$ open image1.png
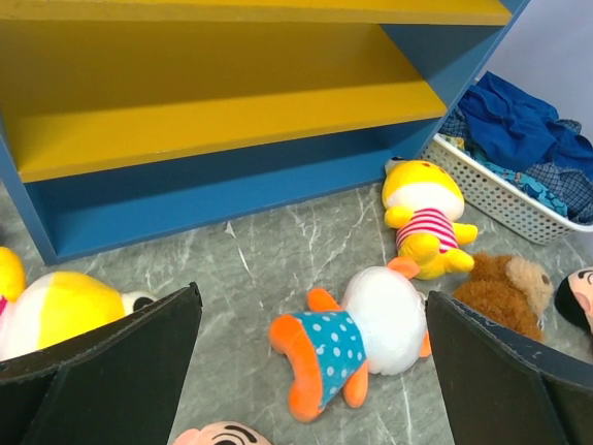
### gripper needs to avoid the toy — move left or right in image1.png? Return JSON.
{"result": "left"}

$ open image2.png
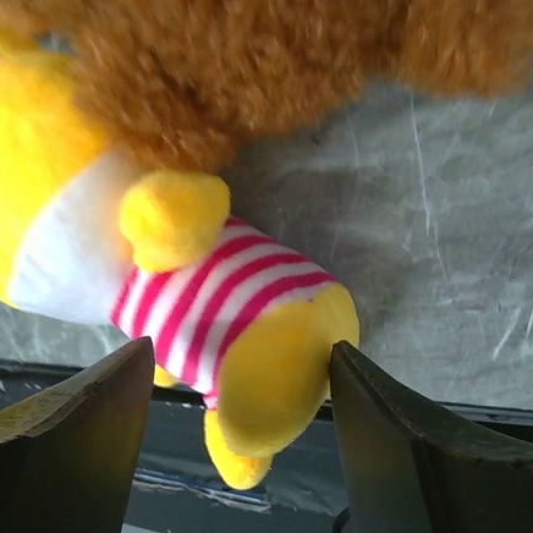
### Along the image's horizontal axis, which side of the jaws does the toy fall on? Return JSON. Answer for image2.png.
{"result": "left"}

